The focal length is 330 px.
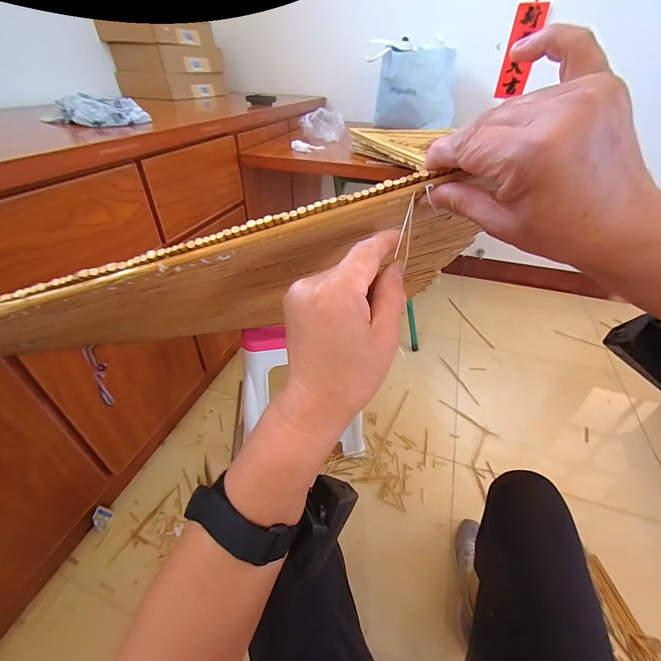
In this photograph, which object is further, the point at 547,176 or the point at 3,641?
the point at 3,641

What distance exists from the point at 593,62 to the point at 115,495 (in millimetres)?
1058

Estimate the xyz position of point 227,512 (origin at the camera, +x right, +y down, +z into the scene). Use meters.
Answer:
(-0.064, 0.113, 0.201)

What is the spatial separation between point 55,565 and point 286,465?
818 mm

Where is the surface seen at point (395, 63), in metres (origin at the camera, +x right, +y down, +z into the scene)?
(0.219, -0.896, 1.091)

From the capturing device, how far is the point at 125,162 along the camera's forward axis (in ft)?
2.190

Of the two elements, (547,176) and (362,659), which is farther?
(362,659)

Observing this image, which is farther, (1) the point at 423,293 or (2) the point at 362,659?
(1) the point at 423,293

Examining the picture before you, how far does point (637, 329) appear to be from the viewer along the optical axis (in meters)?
0.225

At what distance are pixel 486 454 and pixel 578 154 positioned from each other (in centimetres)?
98.2

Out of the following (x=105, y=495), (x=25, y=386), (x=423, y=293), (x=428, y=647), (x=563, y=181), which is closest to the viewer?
(x=563, y=181)

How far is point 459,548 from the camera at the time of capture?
2.433 feet

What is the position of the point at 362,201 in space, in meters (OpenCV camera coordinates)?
(0.021, -0.084, 0.211)

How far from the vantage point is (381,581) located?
74.3 centimetres

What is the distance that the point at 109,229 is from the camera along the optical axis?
66.5 centimetres

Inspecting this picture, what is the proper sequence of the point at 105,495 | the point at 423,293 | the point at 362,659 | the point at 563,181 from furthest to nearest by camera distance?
the point at 423,293, the point at 105,495, the point at 362,659, the point at 563,181

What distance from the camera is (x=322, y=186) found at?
62.79 inches

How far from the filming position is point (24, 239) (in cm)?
52.8

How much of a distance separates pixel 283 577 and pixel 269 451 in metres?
0.340

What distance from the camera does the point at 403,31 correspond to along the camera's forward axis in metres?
1.384

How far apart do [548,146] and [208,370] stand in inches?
40.86

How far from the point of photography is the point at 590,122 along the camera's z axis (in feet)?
0.475

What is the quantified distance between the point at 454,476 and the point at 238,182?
42.38 inches
